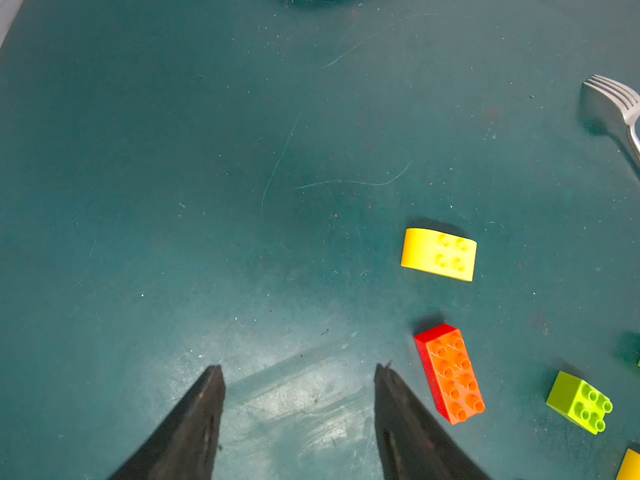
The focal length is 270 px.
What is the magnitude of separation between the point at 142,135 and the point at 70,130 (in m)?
0.053

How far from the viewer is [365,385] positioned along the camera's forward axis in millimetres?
231

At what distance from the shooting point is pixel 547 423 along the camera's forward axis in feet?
0.864

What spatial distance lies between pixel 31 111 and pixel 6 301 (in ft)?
0.443

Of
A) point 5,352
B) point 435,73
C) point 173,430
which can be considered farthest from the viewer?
point 435,73

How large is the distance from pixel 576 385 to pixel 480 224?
15.0 centimetres

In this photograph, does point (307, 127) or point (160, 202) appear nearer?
point (160, 202)

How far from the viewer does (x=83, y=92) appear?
196mm

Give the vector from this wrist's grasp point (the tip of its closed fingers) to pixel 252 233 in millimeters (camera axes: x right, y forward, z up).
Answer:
(-49, 121, 53)

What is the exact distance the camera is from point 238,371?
0.210 metres

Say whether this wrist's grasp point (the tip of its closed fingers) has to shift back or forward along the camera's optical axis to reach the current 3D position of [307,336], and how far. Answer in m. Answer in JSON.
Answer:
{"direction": "forward", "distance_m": 0.126}

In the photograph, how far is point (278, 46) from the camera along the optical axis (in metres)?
0.230

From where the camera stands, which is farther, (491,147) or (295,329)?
(491,147)

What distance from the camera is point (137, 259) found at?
19.9 cm

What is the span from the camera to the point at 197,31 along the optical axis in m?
0.216

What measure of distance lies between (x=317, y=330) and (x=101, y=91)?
250 mm

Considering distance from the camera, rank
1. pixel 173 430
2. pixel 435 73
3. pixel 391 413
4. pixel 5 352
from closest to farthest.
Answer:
1. pixel 173 430
2. pixel 391 413
3. pixel 5 352
4. pixel 435 73

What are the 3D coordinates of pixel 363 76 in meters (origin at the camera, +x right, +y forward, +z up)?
(0.038, 0.244, 0.139)

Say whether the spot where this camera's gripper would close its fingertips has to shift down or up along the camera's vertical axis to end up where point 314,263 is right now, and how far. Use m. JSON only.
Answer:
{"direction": "up", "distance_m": 0.030}

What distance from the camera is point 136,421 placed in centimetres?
19.4

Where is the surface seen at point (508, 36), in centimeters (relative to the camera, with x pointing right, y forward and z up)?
(18.8, 27.8, 19.2)

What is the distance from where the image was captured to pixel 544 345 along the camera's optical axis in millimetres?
267

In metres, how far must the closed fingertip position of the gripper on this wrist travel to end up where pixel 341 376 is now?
0.144

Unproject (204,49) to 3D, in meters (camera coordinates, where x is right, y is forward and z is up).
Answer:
(-0.098, 0.217, 0.151)

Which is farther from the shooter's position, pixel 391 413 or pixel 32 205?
pixel 32 205

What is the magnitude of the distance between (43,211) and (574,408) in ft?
1.491

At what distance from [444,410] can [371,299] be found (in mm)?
99
